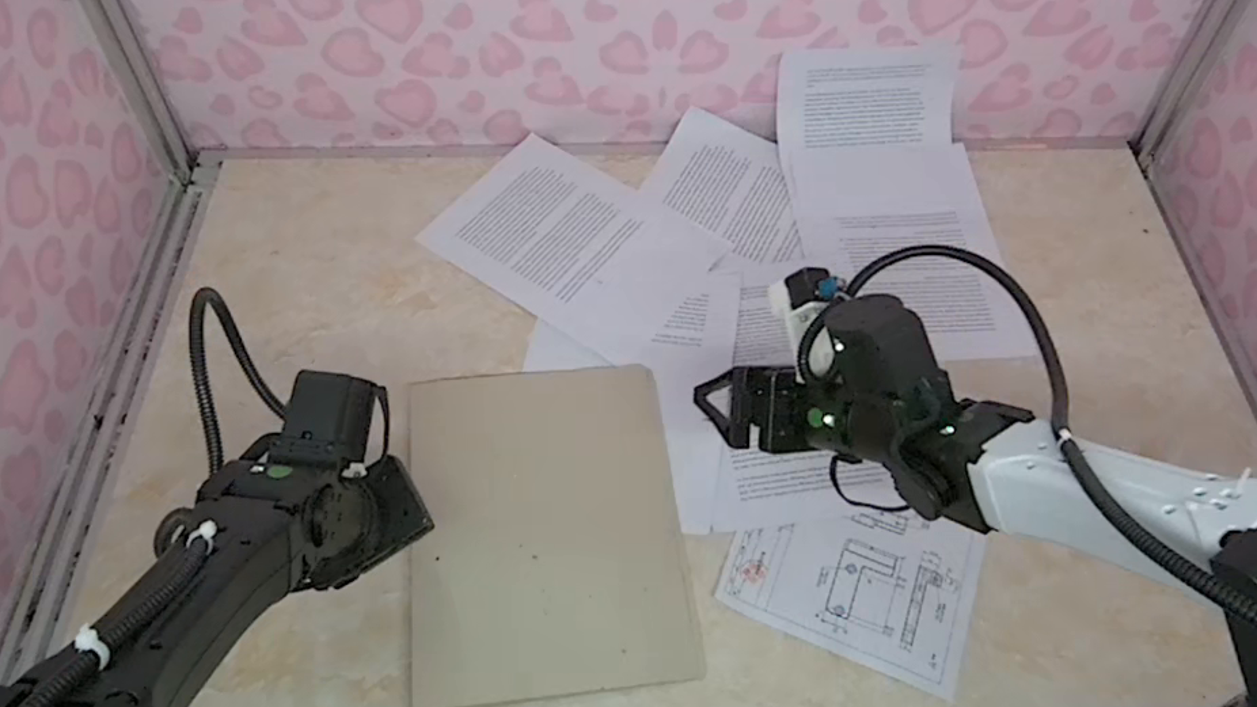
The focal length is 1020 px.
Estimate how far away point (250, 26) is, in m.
1.134
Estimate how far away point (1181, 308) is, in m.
1.083
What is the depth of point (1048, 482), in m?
0.594
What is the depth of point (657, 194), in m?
1.187
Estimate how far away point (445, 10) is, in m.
1.116
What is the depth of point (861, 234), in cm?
115.1
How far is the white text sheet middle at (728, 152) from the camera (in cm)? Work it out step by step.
Opposite edges: (670, 139), (785, 164)
Physical size ~ 14.0 cm
Size in pixels = sqrt((785 - 670)**2 + (164 - 139)**2) = 118 px
Distance = focal length * physical size / size in pixels = 1020 * 14.0 / 118 = 121.0 cm
